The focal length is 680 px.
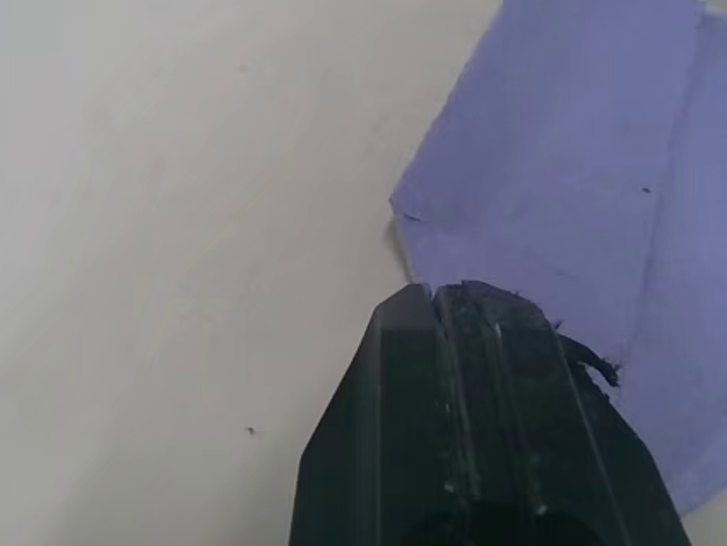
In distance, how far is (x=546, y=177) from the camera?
0.370ft

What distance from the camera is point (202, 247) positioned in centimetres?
11.6

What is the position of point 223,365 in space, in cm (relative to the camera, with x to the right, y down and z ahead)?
(-2.1, 1.4, 10.4)

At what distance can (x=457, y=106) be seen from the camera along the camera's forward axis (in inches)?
4.76

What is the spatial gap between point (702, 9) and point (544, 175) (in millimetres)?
59

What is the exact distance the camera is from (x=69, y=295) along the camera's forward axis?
11.3 centimetres

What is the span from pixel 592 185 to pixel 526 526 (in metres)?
0.071

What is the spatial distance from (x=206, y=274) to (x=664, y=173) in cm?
7.9

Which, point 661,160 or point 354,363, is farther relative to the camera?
point 661,160

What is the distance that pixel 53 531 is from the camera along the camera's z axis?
0.308ft

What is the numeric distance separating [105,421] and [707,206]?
10.0 cm

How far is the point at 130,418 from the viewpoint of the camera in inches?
3.97

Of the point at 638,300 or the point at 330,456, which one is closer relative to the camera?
the point at 330,456

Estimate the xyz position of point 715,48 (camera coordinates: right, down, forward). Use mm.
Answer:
(69, -44, 127)

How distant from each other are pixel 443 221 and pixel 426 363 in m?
0.046

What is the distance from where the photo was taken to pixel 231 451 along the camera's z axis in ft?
0.317

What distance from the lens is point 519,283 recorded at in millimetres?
103

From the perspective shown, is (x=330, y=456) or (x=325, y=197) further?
(x=325, y=197)

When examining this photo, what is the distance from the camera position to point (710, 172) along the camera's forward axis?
4.37 inches

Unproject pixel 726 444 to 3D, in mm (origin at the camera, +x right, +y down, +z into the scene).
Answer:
(49, 23, 89)

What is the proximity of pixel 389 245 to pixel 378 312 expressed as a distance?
33 mm
